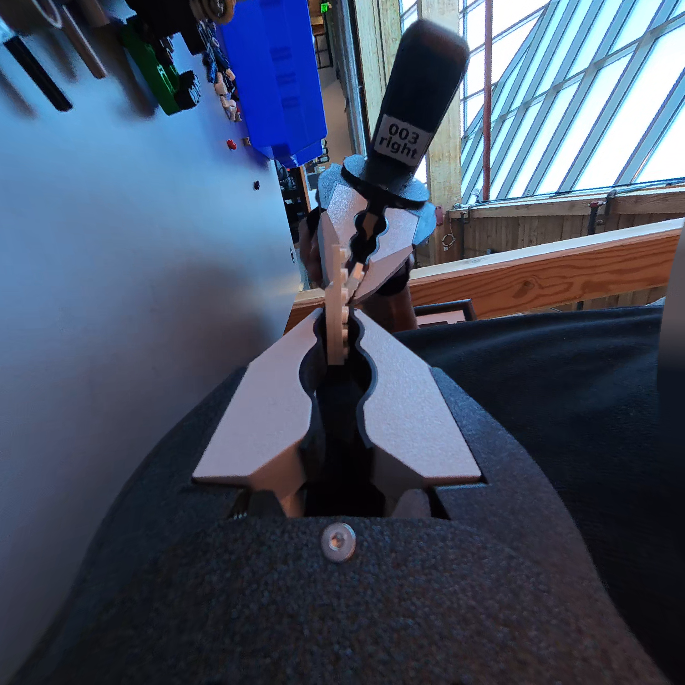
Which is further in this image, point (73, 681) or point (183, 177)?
point (183, 177)

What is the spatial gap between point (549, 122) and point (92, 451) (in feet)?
21.948

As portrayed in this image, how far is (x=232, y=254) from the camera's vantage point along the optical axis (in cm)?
22.1

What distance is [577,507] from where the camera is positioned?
137 millimetres

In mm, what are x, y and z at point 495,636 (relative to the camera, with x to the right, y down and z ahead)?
(21, 41, 40)

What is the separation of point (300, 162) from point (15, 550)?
2.112 ft

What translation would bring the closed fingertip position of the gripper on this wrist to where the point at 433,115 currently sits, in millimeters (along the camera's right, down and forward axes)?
(63, -143, 47)

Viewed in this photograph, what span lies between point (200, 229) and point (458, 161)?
6073mm

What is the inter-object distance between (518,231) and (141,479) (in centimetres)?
477.6

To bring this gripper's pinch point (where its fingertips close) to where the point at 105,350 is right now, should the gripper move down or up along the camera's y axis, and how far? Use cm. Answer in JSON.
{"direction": "down", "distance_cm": 1.7}

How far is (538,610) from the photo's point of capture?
1.67 inches

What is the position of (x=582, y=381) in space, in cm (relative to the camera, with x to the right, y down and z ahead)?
(16.2, 2.6, 19.4)

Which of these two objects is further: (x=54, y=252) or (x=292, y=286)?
(x=292, y=286)

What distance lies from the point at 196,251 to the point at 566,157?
5697 mm

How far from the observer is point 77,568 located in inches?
2.61

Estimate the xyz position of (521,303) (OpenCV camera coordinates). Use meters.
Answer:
(0.572, -0.124, 0.918)

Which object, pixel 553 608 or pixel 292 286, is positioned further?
pixel 292 286

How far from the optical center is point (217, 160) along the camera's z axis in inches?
8.93

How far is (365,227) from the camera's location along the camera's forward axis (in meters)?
0.226

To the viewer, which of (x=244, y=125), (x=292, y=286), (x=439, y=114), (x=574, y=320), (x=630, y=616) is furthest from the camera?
(x=292, y=286)

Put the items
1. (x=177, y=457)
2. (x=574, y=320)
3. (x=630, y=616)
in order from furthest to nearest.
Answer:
(x=574, y=320) > (x=630, y=616) > (x=177, y=457)

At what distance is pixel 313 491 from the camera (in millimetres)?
198

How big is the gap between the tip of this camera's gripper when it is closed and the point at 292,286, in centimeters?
36.9

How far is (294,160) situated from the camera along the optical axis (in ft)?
1.528

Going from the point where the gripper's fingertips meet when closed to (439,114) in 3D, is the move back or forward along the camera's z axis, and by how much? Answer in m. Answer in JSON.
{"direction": "forward", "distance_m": 0.046}

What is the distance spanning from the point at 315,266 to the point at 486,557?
0.730 ft

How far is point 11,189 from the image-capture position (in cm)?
6.9
